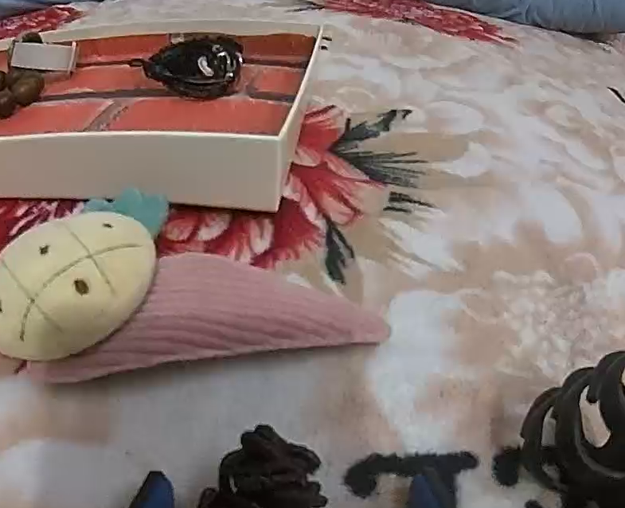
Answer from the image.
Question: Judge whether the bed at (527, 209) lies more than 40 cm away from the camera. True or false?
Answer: false

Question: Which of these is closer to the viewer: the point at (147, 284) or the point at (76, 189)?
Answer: the point at (147, 284)

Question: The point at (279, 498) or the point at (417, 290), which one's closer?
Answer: the point at (279, 498)

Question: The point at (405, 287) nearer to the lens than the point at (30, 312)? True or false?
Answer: false

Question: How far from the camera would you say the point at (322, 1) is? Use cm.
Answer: ~64.1 cm

